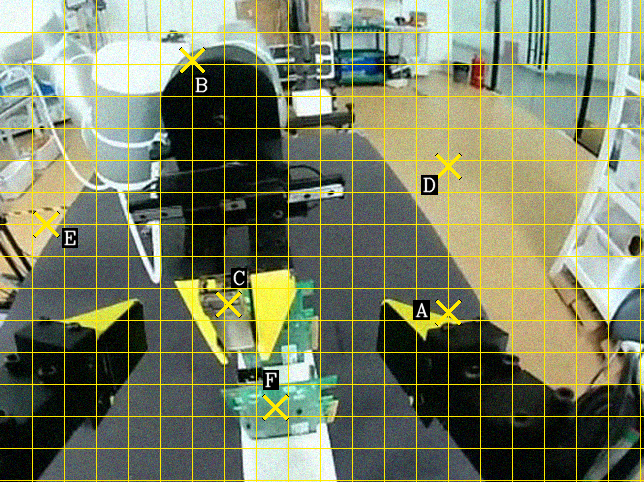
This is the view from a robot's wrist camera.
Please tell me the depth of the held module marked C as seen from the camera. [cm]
11.4

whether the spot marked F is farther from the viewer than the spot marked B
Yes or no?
Yes.

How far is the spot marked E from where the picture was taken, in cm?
166.8

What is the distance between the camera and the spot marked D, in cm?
209.6

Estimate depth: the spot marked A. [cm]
37.4

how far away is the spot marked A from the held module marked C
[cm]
32.8

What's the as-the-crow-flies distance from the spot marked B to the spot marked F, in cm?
21.2

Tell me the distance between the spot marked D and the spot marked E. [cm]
285.1

